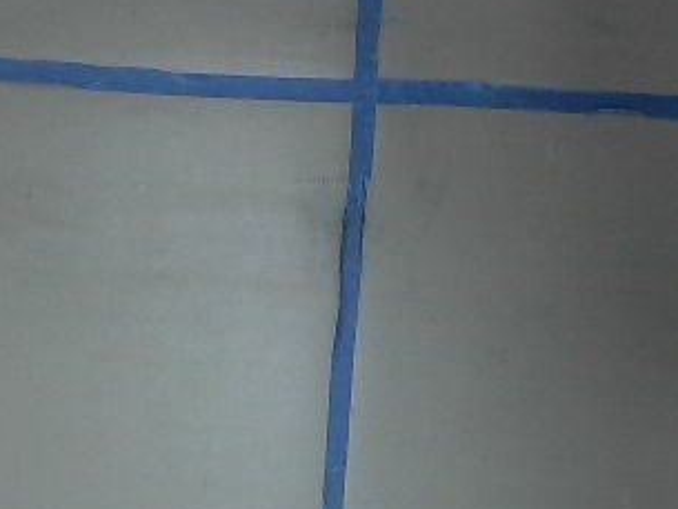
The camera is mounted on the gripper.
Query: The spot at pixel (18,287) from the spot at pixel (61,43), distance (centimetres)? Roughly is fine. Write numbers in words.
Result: Eleven centimetres
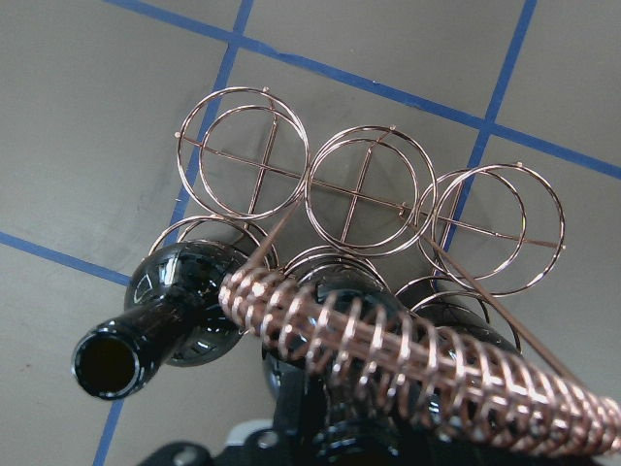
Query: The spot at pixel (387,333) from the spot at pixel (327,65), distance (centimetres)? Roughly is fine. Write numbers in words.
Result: Thirty-five centimetres
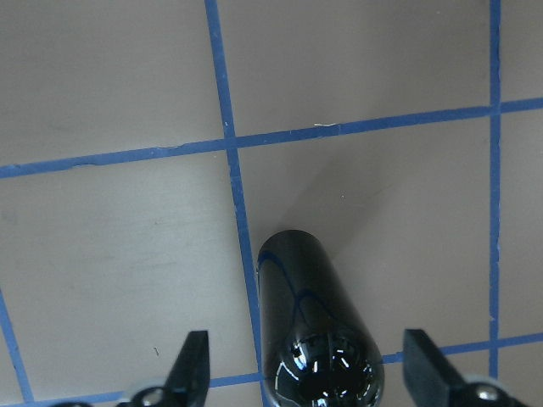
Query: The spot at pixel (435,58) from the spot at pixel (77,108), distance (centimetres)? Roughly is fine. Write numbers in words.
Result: Thirty-one centimetres
